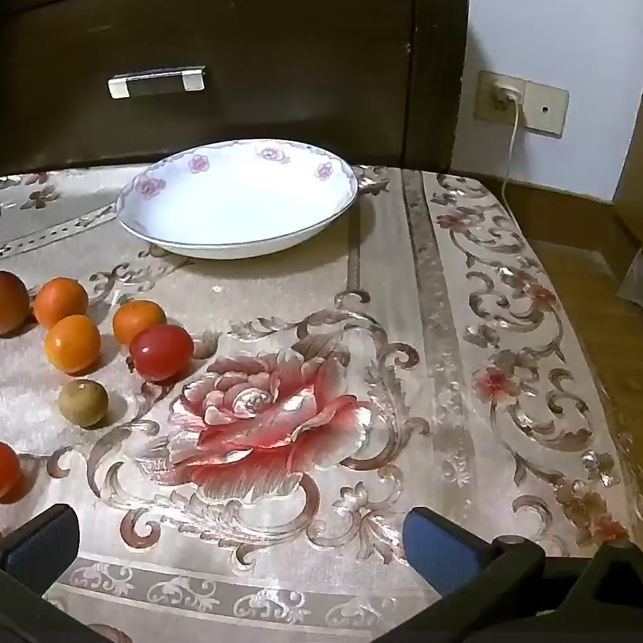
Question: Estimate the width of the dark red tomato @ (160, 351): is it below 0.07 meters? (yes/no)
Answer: yes

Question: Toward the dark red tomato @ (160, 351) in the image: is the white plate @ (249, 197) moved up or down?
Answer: down

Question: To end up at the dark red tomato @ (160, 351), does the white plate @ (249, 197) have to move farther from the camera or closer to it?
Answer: closer

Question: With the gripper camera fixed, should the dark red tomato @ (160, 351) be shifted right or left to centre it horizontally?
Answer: right

